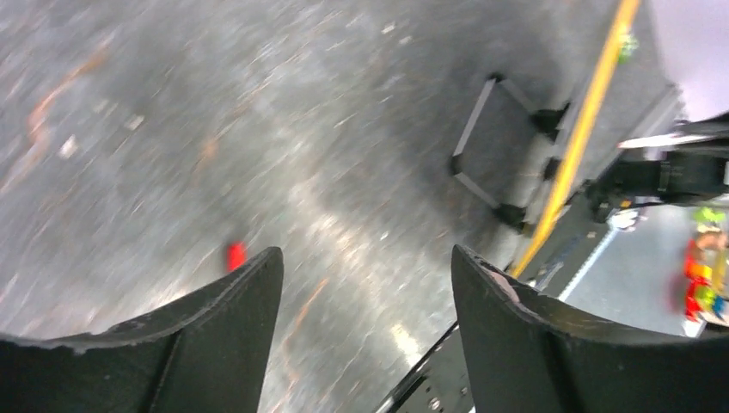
<question>Where is the red marker near column 236, row 249 left-right relative to the gripper fingers, and how far?</question>
<answer>Roughly 11.7 centimeters to the left.</answer>
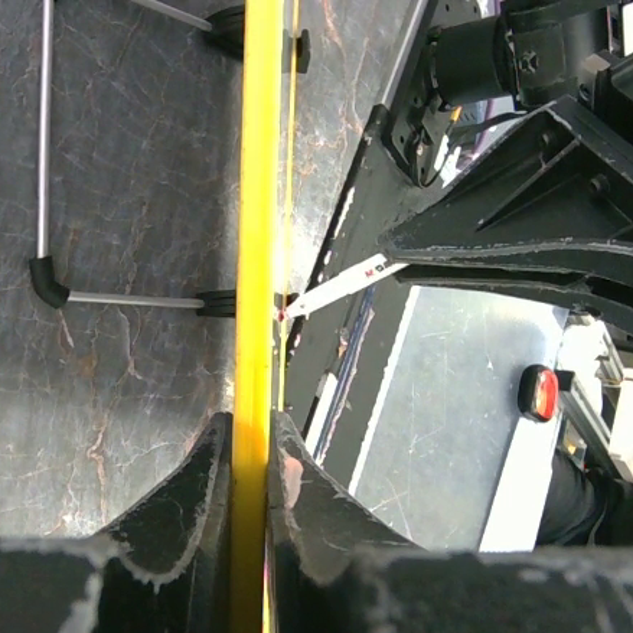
<question>Where is the yellow strip near column 261, row 56 left-right relative to the gripper fingers, and how far?</question>
<answer>Roughly 0.3 centimeters to the right.</answer>
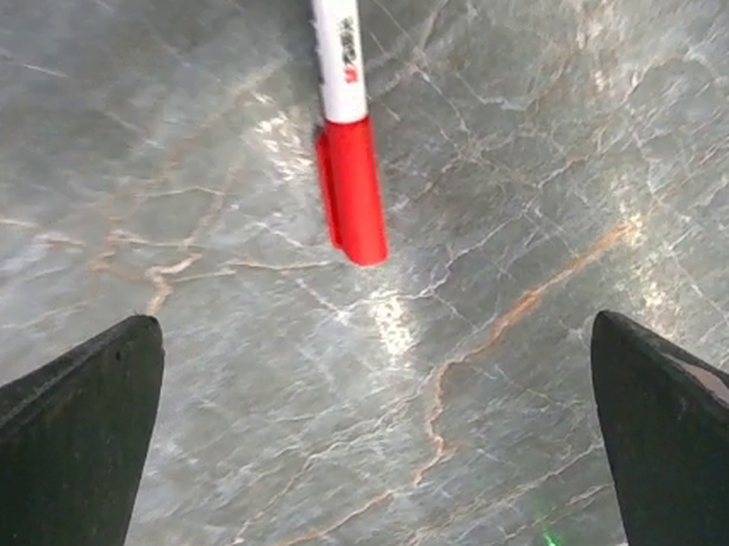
<question>Where is the small red cap near column 344, row 140 left-right relative to the gripper fingers, and how far?</question>
<answer>Roughly 0.7 centimeters to the left.</answer>
